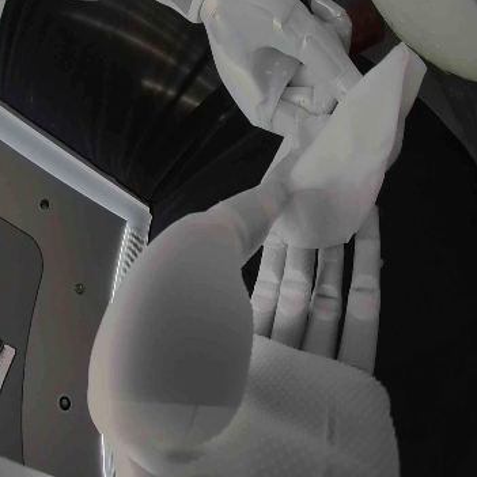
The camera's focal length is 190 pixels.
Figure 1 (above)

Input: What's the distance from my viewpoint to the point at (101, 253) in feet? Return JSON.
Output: {"result_ft": 3.9}
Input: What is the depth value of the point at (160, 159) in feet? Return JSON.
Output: {"result_ft": 4.3}
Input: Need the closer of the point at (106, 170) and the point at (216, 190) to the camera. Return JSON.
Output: {"result": "point at (216, 190)"}
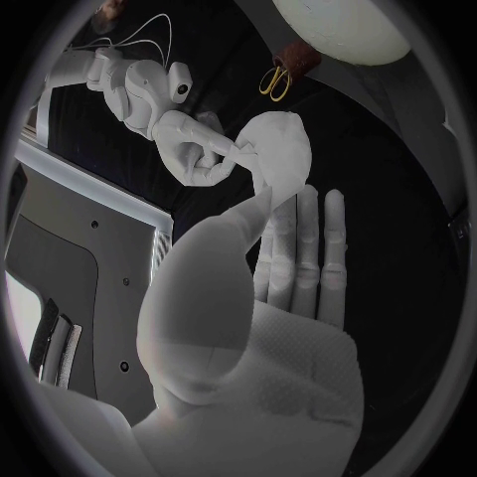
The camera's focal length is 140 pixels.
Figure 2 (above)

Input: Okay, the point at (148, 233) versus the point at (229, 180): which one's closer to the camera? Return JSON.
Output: {"result": "point at (229, 180)"}
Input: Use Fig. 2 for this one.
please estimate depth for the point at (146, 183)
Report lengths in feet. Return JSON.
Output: {"result_ft": 4.1}
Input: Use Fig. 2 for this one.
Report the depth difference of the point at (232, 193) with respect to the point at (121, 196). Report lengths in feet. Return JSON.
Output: {"result_ft": -0.9}
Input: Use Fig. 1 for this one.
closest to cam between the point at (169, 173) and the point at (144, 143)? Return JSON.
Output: {"result": "point at (144, 143)"}
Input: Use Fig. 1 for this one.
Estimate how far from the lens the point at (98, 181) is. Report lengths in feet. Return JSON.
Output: {"result_ft": 4.3}
